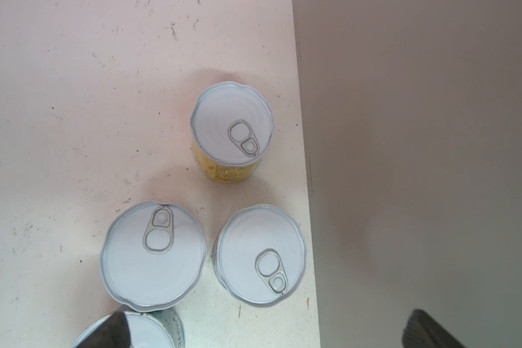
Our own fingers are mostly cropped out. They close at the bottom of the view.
end effector tip to the white-lidded can seen at (x=261, y=244) distance: 140 millimeters
